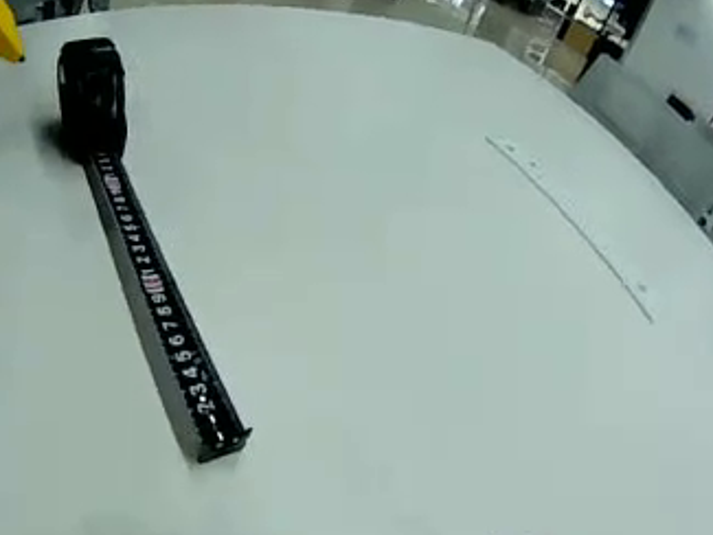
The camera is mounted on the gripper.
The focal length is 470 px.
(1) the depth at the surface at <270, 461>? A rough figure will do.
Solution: approx. 8in
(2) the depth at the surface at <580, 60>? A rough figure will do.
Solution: approx. 190in
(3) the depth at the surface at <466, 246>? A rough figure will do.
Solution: approx. 15in
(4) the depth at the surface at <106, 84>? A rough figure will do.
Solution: approx. 11in
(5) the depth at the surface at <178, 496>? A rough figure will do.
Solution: approx. 7in
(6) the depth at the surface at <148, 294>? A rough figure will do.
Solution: approx. 9in
